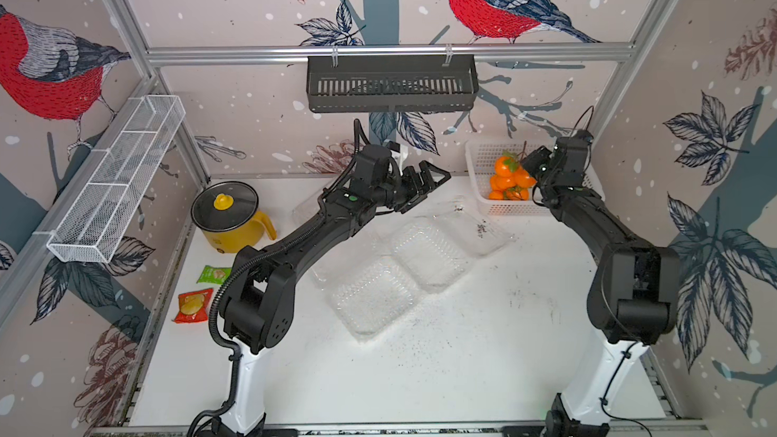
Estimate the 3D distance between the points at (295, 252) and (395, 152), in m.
0.37
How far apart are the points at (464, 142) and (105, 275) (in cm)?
100.0
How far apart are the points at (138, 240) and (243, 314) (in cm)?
56.9
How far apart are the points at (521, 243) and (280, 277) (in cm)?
77.5
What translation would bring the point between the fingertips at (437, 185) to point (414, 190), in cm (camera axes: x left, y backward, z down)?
6.3, 8.7, 1.5
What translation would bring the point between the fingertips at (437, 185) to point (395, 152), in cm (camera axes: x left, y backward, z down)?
9.8, 2.5, -7.1
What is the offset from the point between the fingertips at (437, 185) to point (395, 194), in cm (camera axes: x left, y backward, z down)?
10.3, 8.8, 2.2
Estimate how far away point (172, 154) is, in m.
1.14
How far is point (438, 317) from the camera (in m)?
0.93
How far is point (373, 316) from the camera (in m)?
0.93
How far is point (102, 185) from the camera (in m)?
0.76
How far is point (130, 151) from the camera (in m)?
0.85
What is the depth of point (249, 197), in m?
1.03
